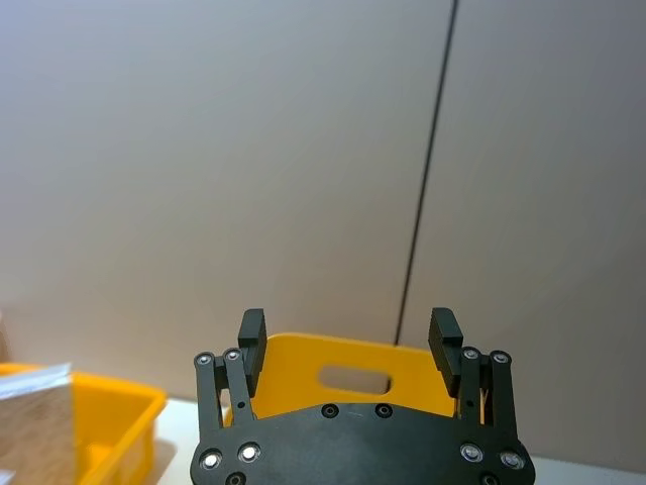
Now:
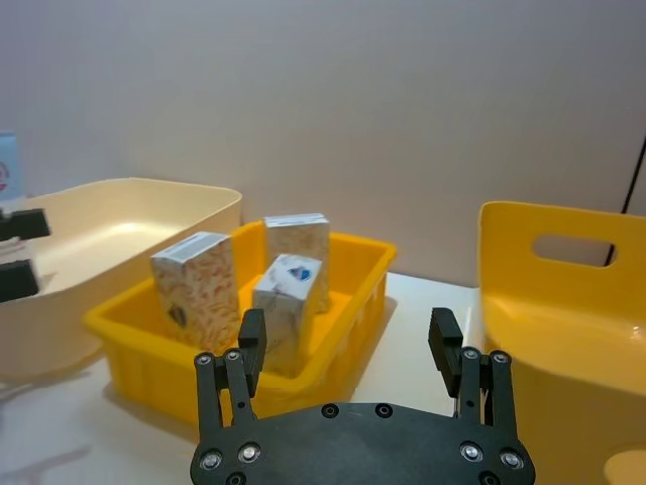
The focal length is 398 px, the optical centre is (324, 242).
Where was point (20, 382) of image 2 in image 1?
out of view
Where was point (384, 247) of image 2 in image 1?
[151, 395]
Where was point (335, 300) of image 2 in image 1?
[96, 461]
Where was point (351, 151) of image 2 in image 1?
[132, 271]
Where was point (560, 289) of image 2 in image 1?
hidden
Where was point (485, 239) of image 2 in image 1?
[270, 375]
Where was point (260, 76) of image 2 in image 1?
[19, 182]
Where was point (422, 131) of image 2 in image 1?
[206, 256]
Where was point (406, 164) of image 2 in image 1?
[192, 288]
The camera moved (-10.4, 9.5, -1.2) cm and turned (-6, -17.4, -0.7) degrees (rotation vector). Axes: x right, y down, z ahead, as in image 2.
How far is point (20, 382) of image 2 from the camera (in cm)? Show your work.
In image 1: out of view, so can't triangulate
Depth ≈ 31.8 cm
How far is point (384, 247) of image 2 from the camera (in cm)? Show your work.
In image 1: (151, 395)
Lens distortion: small
With the camera's turn undone = (151, 395) rotated by (6, 17.4, 0.7) degrees = (283, 338)
Shift in x = 283 - 384 = -101 px
Pixels from centre = 283 - 324 = -41 px
Depth = (focal length · move right - pixels from centre · move ahead) / shift = (398 · (-10.4) - (-41) · (-1.2)) / (-101) = (-4139.2 - 49.2) / (-101) = -4188.4 / (-101) = 41.5 cm
